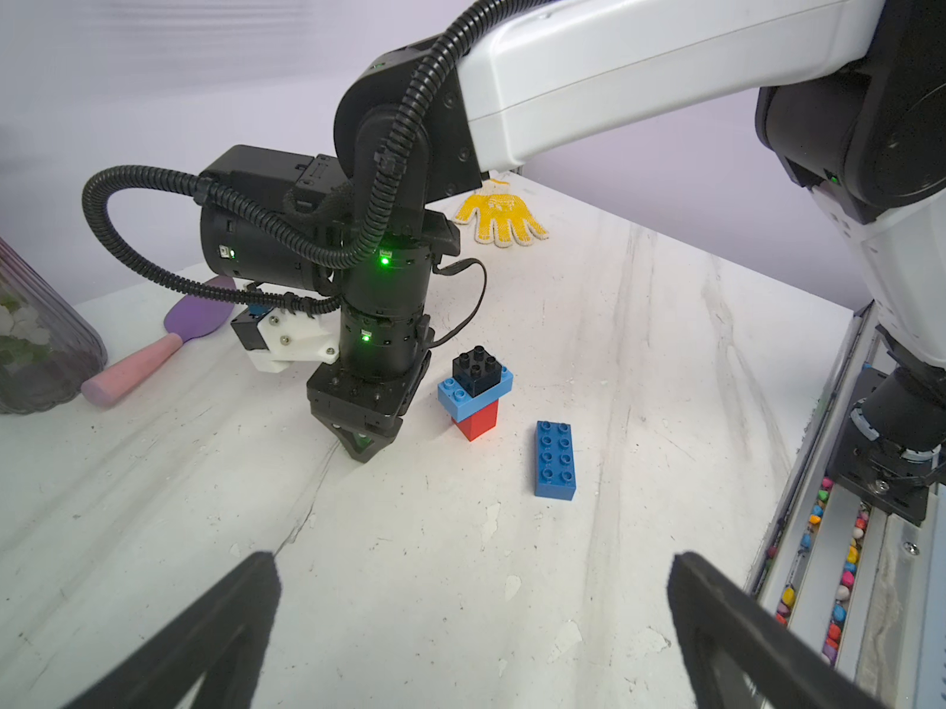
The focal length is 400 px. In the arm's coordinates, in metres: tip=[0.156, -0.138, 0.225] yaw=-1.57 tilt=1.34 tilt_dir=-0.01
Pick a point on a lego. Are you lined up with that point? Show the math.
Lego: pixel (553, 434)
Spot straight below the gripper: below the picture
Gap right in the picture ≈ 0.077 m
Gap up in the picture ≈ 0.200 m
Picture right, in the arm's axes = (cos(yaw), sin(yaw)) = (cos(-1.57), sin(-1.57)) = (0.001, -1.000)
Picture up, in the arm's axes = (-sin(yaw), cos(yaw)) = (1.000, 0.001)
Move = gap right * picture right + gap up * picture up = 0.077 * (0.001, -1.000) + 0.200 * (1.000, 0.001) = (0.200, -0.077) m
New position = tip + move = (0.156, -0.138) + (0.200, -0.077) = (0.356, -0.215) m
Length of the move = sqrt(0.200^2 + (-0.077)^2) = 0.214 m
Lined up (within 0.02 m)? 0.214 >= 0.02, so no
